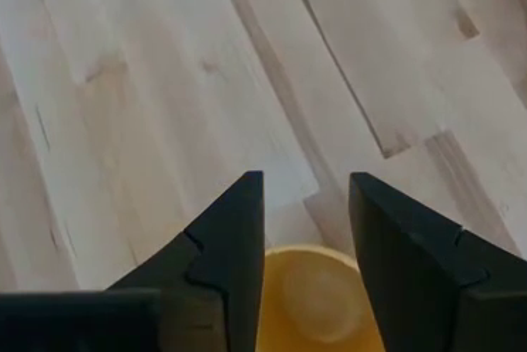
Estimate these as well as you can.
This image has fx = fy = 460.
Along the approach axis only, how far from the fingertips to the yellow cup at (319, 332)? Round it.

12 centimeters

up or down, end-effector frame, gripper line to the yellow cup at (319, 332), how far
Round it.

Down: 17 centimeters

